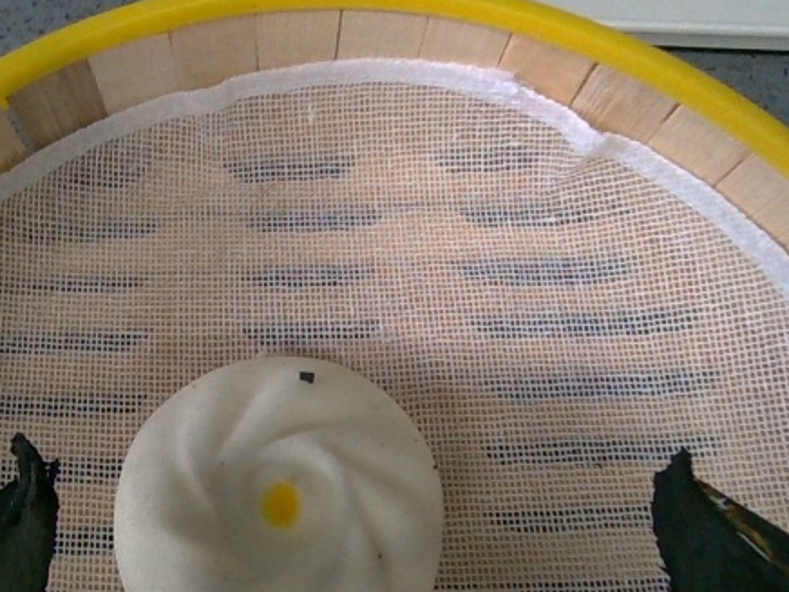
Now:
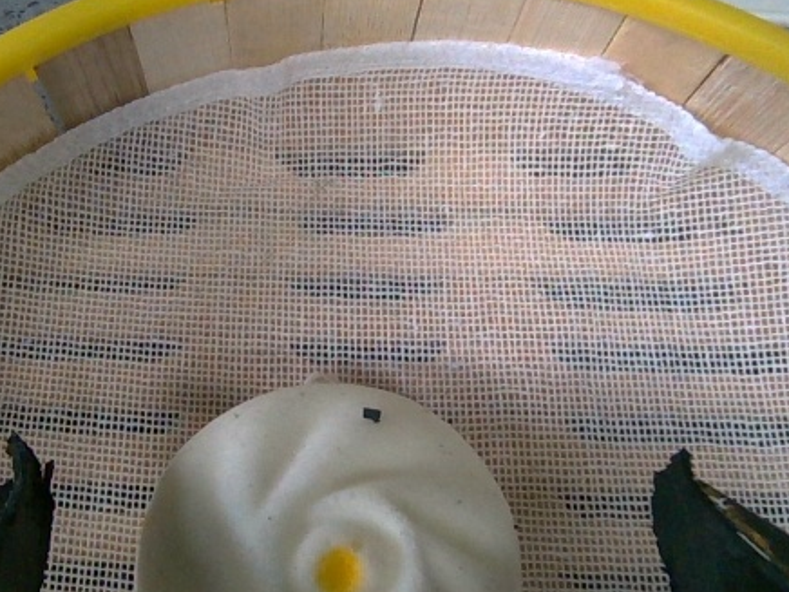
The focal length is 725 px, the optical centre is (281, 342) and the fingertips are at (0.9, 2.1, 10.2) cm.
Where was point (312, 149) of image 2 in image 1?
[255, 158]
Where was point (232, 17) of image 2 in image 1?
[177, 46]
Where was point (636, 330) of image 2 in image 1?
[543, 302]
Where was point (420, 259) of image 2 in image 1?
[354, 250]
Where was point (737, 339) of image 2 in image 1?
[630, 305]
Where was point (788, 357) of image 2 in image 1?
[672, 318]
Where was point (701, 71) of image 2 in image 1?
[579, 76]
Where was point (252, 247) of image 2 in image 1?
[206, 246]
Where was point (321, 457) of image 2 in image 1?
[264, 412]
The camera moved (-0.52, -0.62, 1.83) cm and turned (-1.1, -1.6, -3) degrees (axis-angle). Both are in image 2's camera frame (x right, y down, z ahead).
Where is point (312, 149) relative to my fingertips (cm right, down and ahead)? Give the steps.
Match in image 1: (255, 158)
Lens distortion: small
Without the rotation = (255, 158) rotated by (1.1, 1.6, 3) degrees = (285, 143)
Disparity in x = 285 - 312 = -27 px
Pixels from centre = 285 - 281 = 4 px
Depth = (focal length * move right - pixels from centre * move ahead) / disparity = (725 * (-0.52) - 4 * 1.83) / (-27) = (-377 - 7.32) / (-27) = -384.32 / (-27) = 14.2 cm
Right of the camera = (x - centre x) * depth / focal length = (312 - 281) * 14.2 / 725 = 0.6 cm
Down from the camera = (y - centre y) * depth / focal length = (149 - 342) * 14.2 / 725 = -3.8 cm
Offset = (right, down, depth) - fingertips = (0.6, -3.8, 14.2) - (0.9, 2.1, 10.2) = (-0.3, -5.9, 4.0) cm
Between the fingers? no
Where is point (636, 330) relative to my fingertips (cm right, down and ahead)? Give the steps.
Match in image 1: (543, 302)
Lens distortion: small
Without the rotation = (543, 302) rotated by (1.1, 1.6, 3) degrees = (569, 302)
Disparity in x = 569 - 636 = -67 px
Pixels from centre = 569 - 281 = 288 px
Depth = (focal length * move right - pixels from centre * move ahead) / disparity = (725 * (-0.52) - 288 * 1.83) / (-67) = (-377 - 527.04) / (-67) = -904.04 / (-67) = 13.5 cm
Right of the camera = (x - centre x) * depth / focal length = (636 - 281) * 13.5 / 725 = 6.6 cm
Down from the camera = (y - centre y) * depth / focal length = (330 - 342) * 13.5 / 725 = -0.2 cm
Offset = (right, down, depth) - fingertips = (6.6, -0.2, 13.5) - (0.9, 2.1, 10.2) = (5.7, -2.3, 3.3) cm
Between the fingers? no
